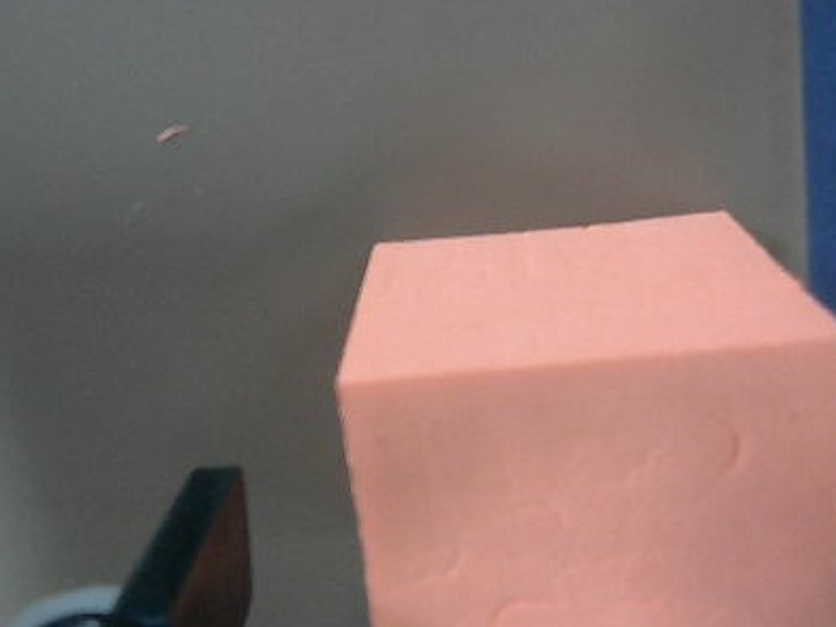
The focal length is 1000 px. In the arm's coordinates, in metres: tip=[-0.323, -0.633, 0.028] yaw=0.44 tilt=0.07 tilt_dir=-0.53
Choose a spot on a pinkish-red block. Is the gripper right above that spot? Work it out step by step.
Pinkish-red block: pixel (595, 418)
Spot straight below the gripper: (544, 492)
Error right in the picture ≈ 0.003 m
Error up in the picture ≈ 0.027 m
Picture right, in the arm's axes = (cos(yaw), sin(yaw)) = (cos(0.44), sin(0.44)) = (0.905, 0.426)
Picture up, in the arm's axes = (-sin(yaw), cos(yaw)) = (-0.426, 0.905)
Move = error right × picture right + error up × picture up = 0.003 × (0.905, 0.426) + 0.027 × (-0.426, 0.905) = (-0.009, 0.026) m
Goal = tip + move = (-0.323, -0.633) + (-0.009, 0.026) = (-0.332, -0.607) m
Distance to move = √((-0.009)² + 0.026²) = 0.028 m
Lined up (within 0.02 m)? 0.028 ≥ 0.02, so no
